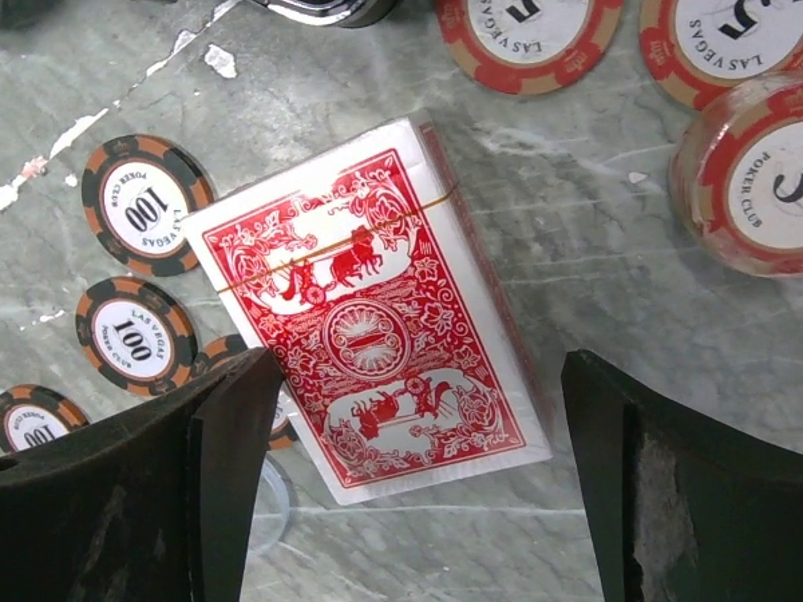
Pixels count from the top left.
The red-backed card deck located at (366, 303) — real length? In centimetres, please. Approximately 8.8 centimetres.
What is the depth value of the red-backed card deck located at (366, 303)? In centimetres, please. About 13.9 centimetres.
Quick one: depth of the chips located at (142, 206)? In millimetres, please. It's about 161 millimetres away.
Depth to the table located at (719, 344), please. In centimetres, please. Maybe 14.7 centimetres.
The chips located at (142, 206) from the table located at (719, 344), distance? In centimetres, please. That's roughly 15.9 centimetres.
